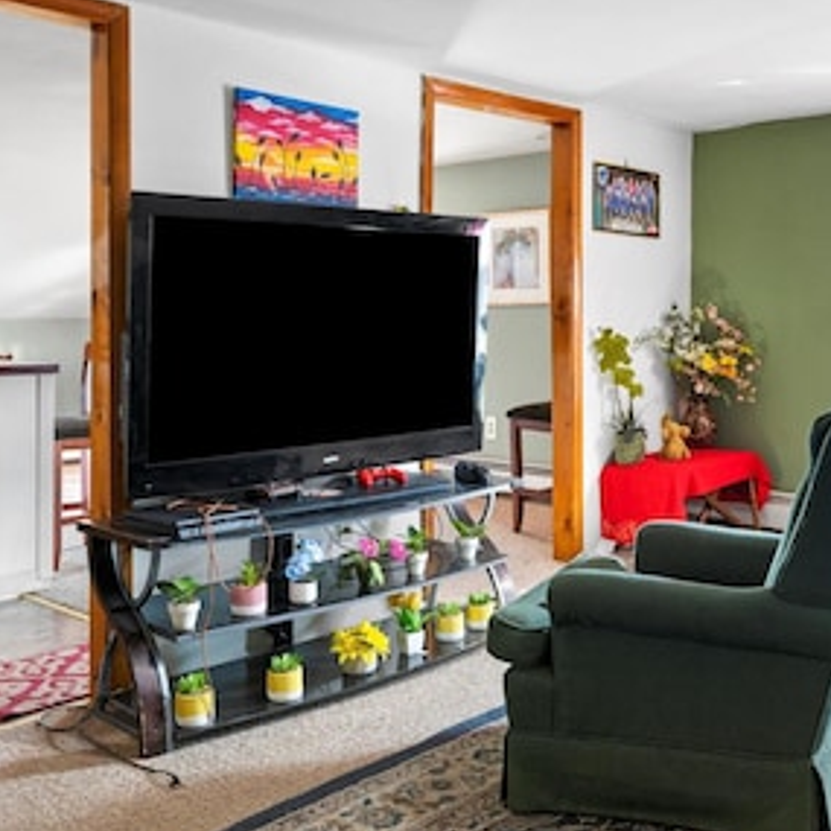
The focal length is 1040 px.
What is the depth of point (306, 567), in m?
3.424
